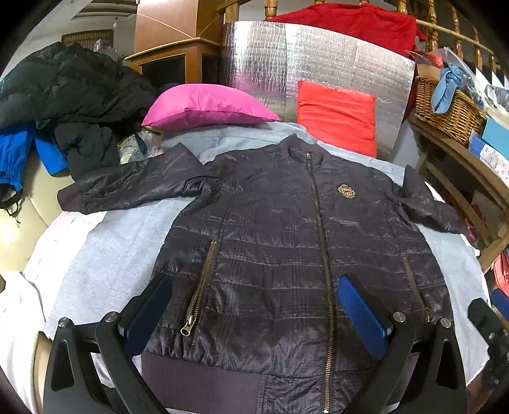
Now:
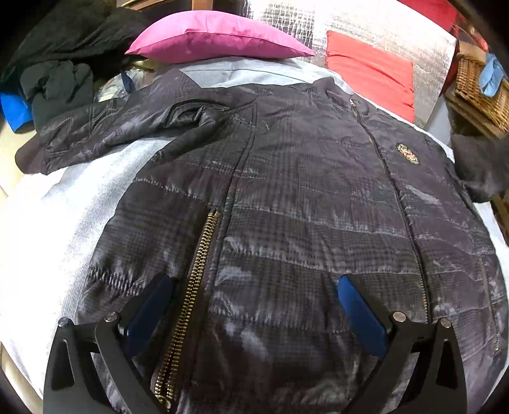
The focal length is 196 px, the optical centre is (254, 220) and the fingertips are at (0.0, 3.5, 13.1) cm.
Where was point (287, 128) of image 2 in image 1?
[255, 188]
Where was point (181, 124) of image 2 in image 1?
[191, 192]
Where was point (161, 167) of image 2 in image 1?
[185, 219]
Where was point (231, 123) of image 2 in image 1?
[220, 189]
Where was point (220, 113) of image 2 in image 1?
[213, 183]
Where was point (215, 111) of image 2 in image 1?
[210, 183]
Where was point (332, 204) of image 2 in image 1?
[272, 234]
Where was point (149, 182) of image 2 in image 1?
[180, 227]
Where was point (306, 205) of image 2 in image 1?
[257, 235]
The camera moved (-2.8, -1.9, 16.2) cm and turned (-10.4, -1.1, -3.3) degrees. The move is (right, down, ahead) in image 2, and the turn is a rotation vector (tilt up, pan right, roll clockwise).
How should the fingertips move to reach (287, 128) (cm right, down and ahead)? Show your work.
Same point in image 1: (255, 188)
Lens distortion: too large to triangulate
Depth by eye ≈ 21.8 cm
Right of the camera ≈ 4.0 cm
Down from the camera ≈ -11.1 cm
From the fingertips = (right, down, depth) − fingertips = (4.0, -11.1, 21.8) − (0.0, 3.5, 13.1) = (4.0, -14.6, 8.7) cm
Is that point where the fingertips would close? no
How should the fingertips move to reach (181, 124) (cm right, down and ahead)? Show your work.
Same point in image 1: (191, 192)
Lens distortion: too large to triangulate
Depth by eye ≈ 19.3 cm
Right of the camera ≈ -8.3 cm
Down from the camera ≈ -10.8 cm
From the fingertips = (right, down, depth) − fingertips = (-8.3, -10.8, 19.3) − (0.0, 3.5, 13.1) = (-8.3, -14.3, 6.2) cm
Is that point where the fingertips would close? no
